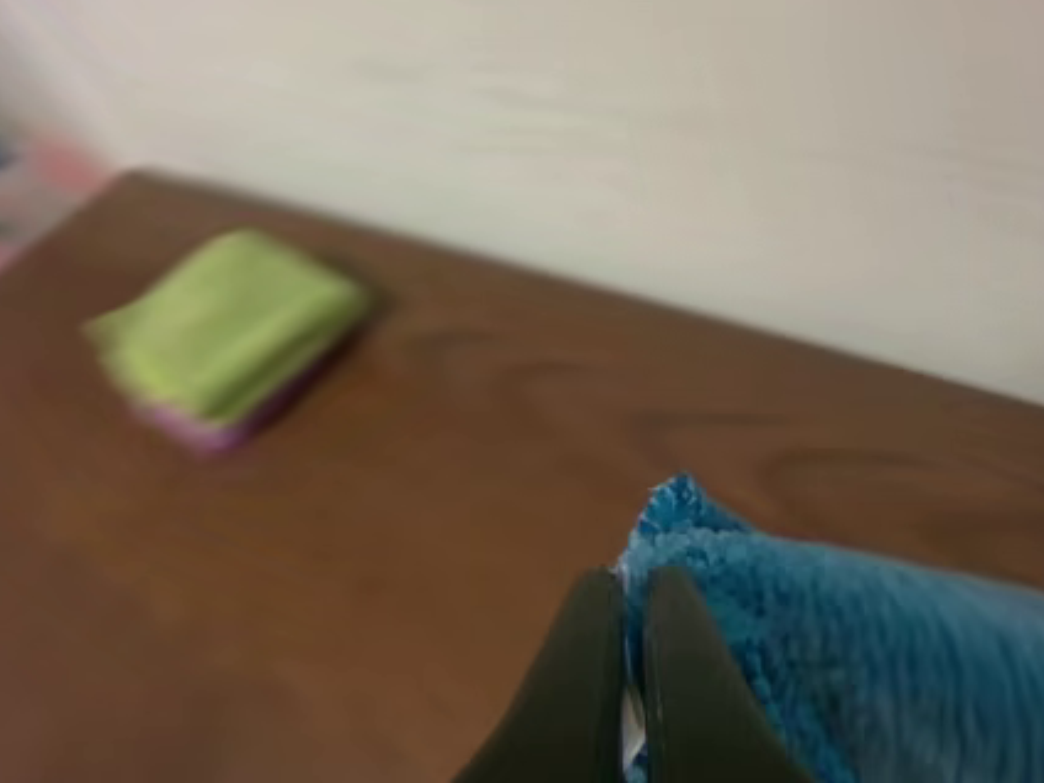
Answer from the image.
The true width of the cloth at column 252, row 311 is 166 mm.
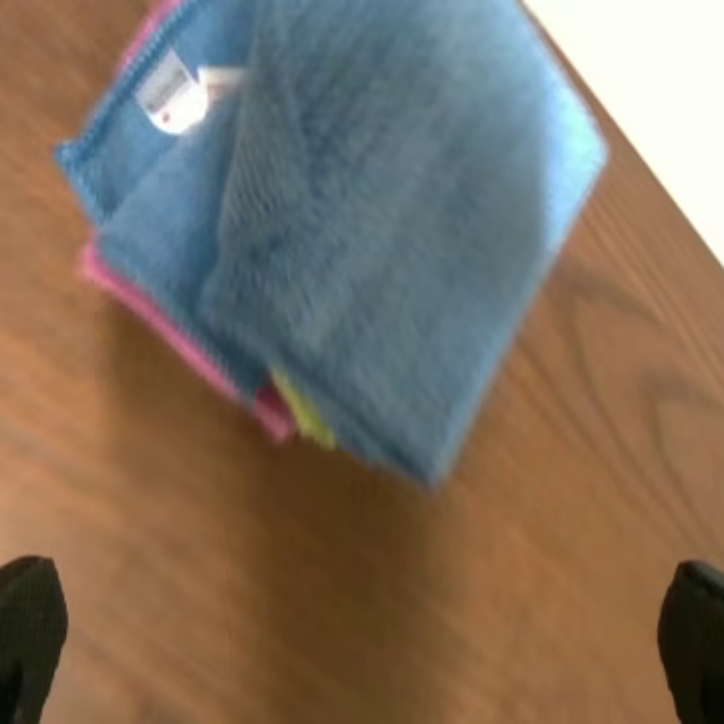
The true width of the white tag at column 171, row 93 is 16 mm.
